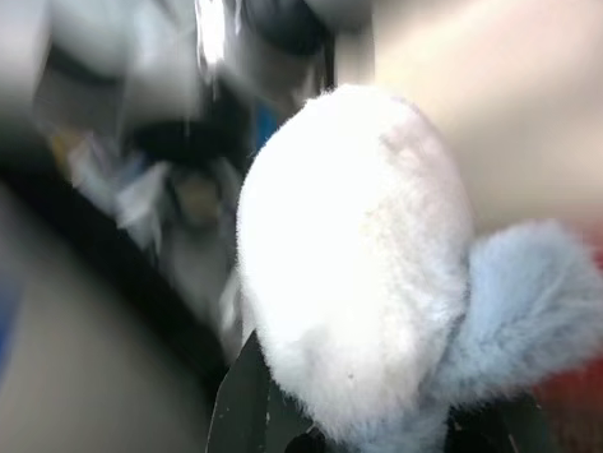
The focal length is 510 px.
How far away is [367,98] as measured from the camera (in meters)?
0.073

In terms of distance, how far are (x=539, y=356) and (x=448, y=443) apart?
1.7cm

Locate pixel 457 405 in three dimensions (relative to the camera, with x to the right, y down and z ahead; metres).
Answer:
(0.019, 0.022, 0.062)

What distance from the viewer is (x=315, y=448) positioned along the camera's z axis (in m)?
0.062

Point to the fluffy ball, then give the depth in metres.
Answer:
(356, 252), 0.062 metres

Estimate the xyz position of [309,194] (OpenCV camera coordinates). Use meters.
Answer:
(0.001, -0.004, 0.065)

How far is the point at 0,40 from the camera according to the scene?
21.8 cm

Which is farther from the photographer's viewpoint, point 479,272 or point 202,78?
point 202,78

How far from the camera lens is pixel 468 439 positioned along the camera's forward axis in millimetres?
63

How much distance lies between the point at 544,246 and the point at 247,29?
0.222 metres

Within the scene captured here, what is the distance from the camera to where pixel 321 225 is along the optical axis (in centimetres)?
6.3

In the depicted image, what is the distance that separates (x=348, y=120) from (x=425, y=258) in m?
0.022

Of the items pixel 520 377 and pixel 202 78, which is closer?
pixel 520 377

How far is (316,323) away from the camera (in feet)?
0.202

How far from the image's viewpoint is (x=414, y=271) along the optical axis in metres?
0.061

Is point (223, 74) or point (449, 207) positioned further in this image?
point (223, 74)

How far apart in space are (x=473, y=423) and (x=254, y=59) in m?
0.229

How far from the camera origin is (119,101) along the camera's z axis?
0.840 feet
